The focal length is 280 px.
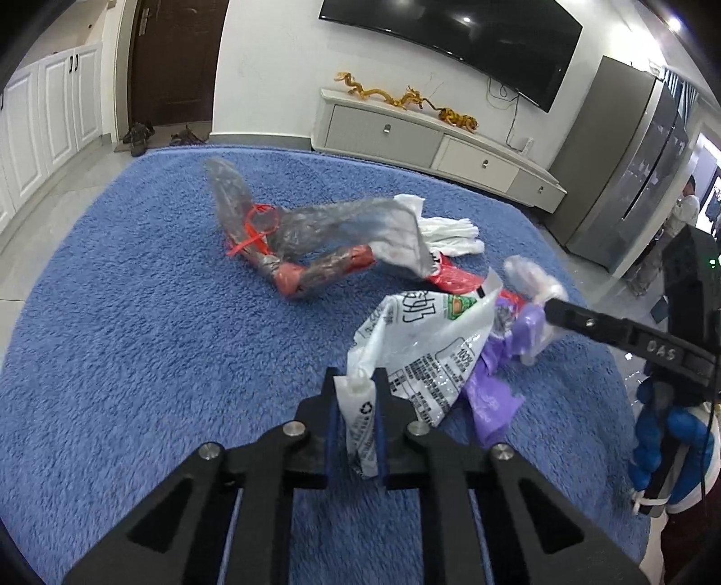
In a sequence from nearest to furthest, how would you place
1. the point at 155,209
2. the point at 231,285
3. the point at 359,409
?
1. the point at 359,409
2. the point at 231,285
3. the point at 155,209

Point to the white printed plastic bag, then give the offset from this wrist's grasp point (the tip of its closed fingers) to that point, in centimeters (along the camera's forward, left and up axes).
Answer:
(418, 341), offset (0.3, -3.1, 1.6)

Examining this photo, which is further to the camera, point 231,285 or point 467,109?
point 467,109

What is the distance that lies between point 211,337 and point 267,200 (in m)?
0.148

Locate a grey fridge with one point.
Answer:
(631, 172)

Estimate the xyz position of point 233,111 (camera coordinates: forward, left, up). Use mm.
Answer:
(1165, 691, 1082)

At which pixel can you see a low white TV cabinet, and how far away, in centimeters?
(428, 143), 122.7 centimeters

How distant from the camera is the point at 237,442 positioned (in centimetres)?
11.1

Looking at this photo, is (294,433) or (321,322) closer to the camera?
(294,433)

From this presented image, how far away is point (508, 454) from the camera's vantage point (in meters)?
0.063

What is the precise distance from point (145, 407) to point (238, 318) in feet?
0.252

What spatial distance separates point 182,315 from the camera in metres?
0.142

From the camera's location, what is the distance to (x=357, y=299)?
0.609 feet

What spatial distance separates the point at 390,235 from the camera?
0.164 metres

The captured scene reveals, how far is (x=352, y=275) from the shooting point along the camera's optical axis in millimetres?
199

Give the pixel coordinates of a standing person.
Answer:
(681, 215)

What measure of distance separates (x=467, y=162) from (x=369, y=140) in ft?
1.917

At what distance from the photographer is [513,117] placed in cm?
132.6

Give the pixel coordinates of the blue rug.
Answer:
(113, 338)

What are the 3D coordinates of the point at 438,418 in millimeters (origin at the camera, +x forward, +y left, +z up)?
(125, -41, -57)

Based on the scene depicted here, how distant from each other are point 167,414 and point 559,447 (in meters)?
0.255

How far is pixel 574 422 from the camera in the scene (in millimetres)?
163
